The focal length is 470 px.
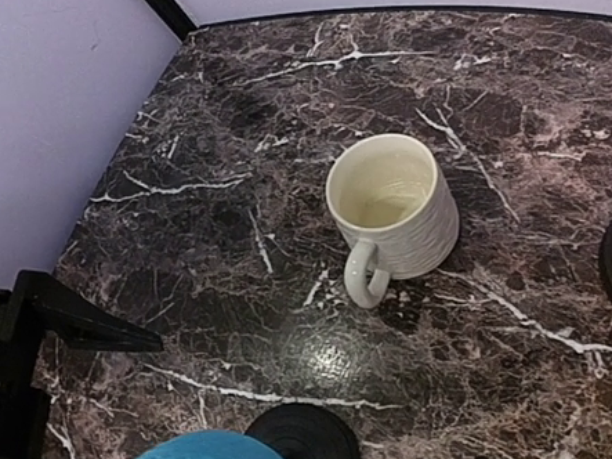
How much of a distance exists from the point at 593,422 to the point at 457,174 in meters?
0.249

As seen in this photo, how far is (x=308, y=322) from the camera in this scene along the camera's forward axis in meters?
0.425

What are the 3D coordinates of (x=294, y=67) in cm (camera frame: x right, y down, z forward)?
(-1.3, -21.4, 60.2)

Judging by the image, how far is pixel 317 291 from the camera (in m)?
0.437

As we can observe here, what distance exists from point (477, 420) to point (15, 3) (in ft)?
2.489

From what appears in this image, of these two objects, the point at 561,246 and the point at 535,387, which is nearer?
the point at 535,387

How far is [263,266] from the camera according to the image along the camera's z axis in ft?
1.561

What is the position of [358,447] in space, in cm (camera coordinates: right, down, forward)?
(4.4, 17.4, 35.2)

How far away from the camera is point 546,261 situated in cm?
35.9

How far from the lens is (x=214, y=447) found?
0.083 metres

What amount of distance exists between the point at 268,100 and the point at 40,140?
351 millimetres

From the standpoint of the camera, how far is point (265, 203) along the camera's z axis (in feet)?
1.679

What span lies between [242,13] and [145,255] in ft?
1.454

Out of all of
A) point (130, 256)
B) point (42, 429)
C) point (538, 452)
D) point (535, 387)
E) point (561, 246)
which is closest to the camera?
point (42, 429)

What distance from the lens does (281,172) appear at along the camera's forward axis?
52.5 centimetres

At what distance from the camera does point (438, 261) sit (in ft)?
1.280

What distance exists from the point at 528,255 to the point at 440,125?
0.167 m

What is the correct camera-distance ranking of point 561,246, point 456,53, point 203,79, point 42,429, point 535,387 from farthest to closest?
1. point 203,79
2. point 456,53
3. point 561,246
4. point 535,387
5. point 42,429

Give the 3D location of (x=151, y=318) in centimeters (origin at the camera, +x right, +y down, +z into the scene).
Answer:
(-17.3, 9.9, 50.6)

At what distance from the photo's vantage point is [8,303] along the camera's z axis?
21.7 cm

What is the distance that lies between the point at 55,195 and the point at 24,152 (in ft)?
0.288

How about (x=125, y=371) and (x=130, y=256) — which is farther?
(x=130, y=256)
